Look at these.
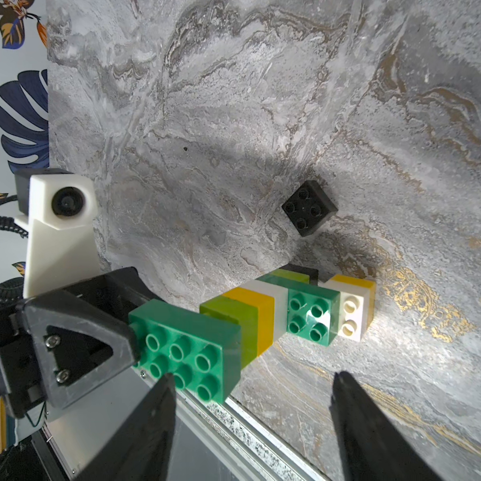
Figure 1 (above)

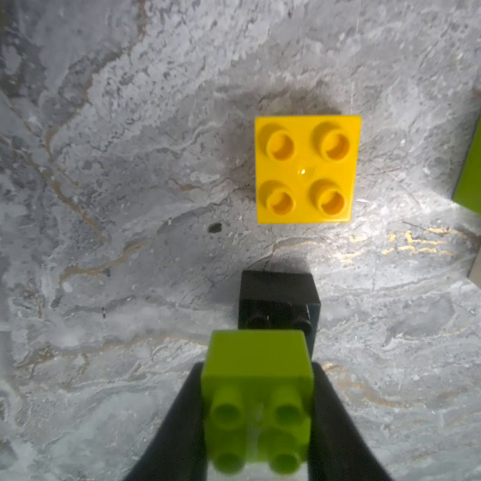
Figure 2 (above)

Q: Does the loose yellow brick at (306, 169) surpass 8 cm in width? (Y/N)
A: N
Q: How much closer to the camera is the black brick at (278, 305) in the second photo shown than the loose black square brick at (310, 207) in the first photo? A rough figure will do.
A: 11 cm
